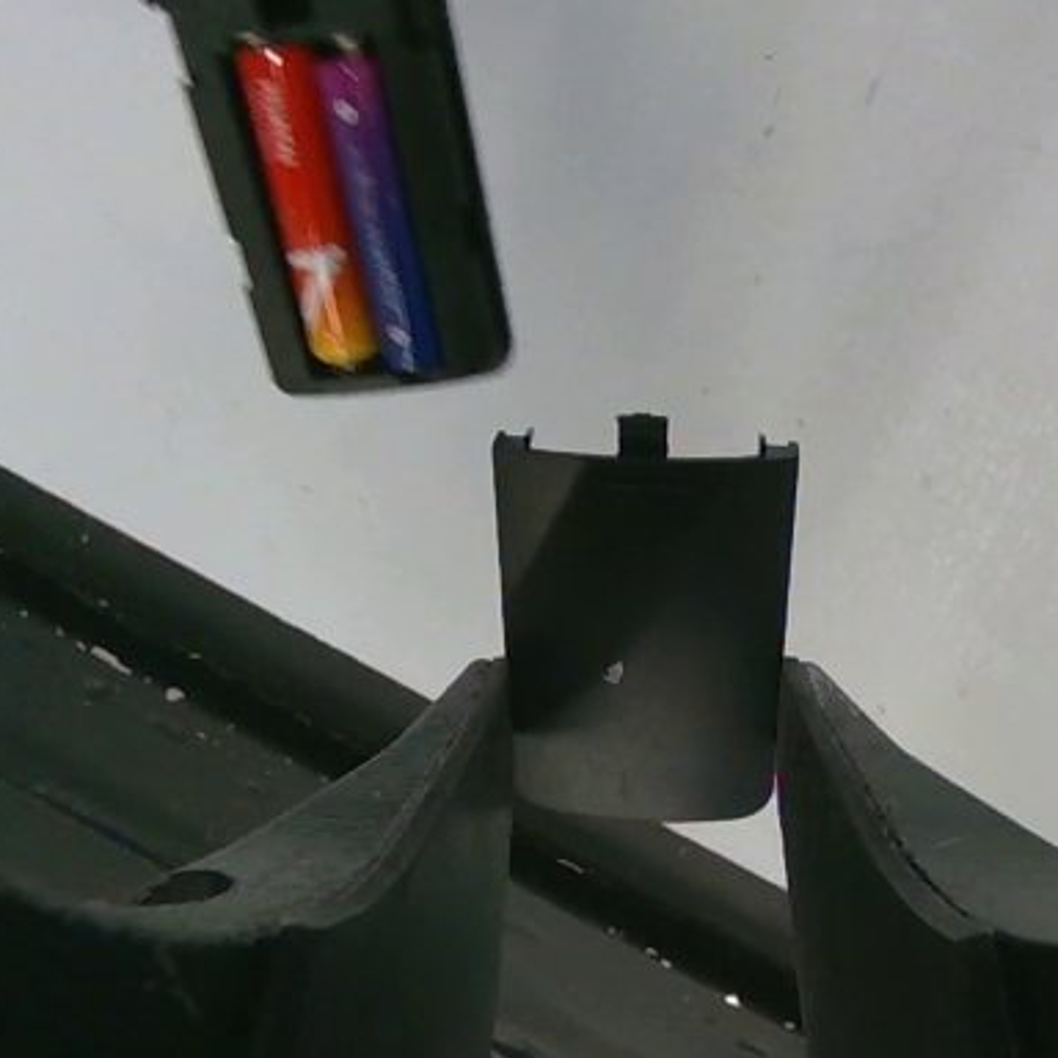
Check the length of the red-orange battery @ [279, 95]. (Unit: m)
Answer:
0.043 m
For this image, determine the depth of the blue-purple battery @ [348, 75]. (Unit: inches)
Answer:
5.5 in
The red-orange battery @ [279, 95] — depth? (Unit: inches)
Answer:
5.5 in
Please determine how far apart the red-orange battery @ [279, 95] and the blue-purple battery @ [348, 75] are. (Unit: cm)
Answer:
0.9 cm
